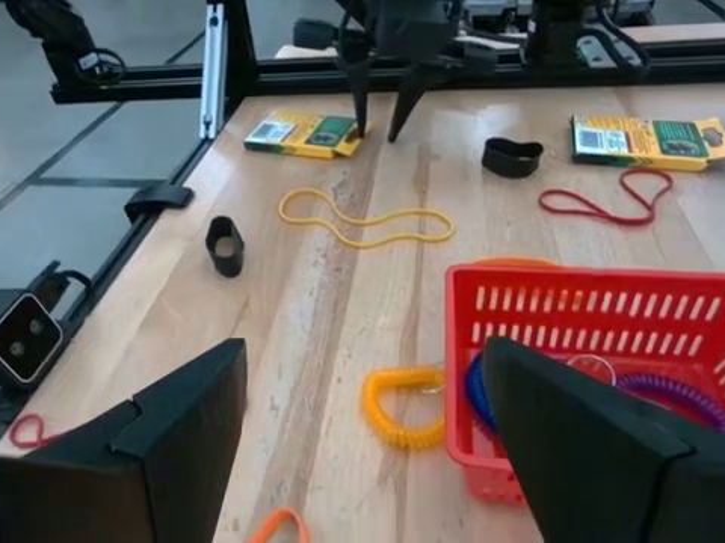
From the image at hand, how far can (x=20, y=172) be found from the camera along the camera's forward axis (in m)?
2.22

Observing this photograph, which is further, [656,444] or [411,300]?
[411,300]

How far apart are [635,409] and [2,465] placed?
0.08 m

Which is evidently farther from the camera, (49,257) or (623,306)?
(49,257)

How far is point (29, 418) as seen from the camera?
274 mm

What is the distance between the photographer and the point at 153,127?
2508 millimetres

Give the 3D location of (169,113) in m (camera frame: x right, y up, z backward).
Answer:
(-1.075, 0.880, -2.631)

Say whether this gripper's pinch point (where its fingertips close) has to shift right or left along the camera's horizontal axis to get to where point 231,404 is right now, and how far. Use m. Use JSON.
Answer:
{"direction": "left", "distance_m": 0.025}

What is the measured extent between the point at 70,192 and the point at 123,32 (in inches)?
70.44

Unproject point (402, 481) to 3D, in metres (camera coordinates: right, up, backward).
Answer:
(0.019, -0.103, -0.242)

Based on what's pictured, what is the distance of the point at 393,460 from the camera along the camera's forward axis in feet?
0.82

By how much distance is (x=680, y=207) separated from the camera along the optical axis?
391 mm

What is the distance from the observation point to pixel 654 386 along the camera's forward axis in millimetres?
263

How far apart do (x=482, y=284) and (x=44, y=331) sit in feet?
0.88

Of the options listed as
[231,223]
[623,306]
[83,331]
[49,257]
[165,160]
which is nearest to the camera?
[623,306]

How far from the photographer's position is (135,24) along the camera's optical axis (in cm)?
334.3

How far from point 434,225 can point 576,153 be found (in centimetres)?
15.1

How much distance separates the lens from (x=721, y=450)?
0.208 ft

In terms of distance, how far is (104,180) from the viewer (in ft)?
6.91

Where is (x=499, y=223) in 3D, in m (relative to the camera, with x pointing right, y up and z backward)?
(0.104, 0.037, -0.388)

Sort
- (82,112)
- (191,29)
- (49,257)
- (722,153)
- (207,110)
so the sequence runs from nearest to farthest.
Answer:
(722,153) → (207,110) → (49,257) → (82,112) → (191,29)

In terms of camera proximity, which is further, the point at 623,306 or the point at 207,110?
the point at 207,110

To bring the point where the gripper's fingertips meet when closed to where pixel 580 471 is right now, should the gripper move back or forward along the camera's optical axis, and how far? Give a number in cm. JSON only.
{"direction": "back", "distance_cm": 3.4}

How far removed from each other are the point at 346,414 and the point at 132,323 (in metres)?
0.17

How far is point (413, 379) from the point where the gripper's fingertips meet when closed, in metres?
0.18

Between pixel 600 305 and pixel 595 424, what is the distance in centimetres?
21.8

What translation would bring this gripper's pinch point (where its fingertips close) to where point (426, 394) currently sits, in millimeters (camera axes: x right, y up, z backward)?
(35, -50, -168)
